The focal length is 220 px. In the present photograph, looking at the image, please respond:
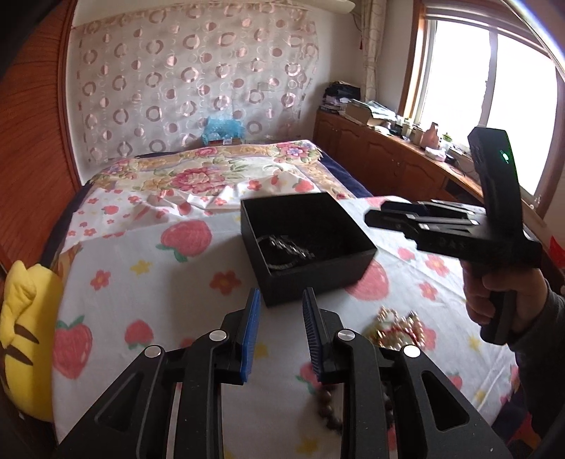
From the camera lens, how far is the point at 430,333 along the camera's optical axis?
0.684 ft

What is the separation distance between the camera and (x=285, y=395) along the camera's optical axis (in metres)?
0.156

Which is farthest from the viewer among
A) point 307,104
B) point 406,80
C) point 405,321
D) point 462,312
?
point 307,104

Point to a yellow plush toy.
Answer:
[25,335]

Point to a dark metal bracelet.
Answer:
[289, 249]

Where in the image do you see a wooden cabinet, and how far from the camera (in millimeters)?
[388, 155], 1374 millimeters

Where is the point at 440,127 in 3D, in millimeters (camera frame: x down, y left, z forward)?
(-845, -1188, 1143)

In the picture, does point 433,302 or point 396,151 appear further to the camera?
point 396,151

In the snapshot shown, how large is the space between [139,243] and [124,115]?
1884 millimetres

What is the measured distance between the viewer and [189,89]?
55.53 inches

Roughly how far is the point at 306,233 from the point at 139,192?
90.8 cm

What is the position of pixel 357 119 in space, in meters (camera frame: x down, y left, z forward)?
(-1.031, -0.644, 1.565)

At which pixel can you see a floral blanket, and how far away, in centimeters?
[212, 170], 107.0 centimeters

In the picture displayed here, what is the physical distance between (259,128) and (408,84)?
1.494m

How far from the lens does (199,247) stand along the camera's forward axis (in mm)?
277

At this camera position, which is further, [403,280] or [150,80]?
[150,80]

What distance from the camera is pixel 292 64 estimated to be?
60.66 inches

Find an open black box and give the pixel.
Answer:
(307, 244)

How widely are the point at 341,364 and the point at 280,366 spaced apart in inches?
5.29

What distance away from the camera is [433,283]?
271 millimetres

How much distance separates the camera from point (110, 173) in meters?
0.883

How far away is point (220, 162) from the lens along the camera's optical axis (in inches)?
44.61
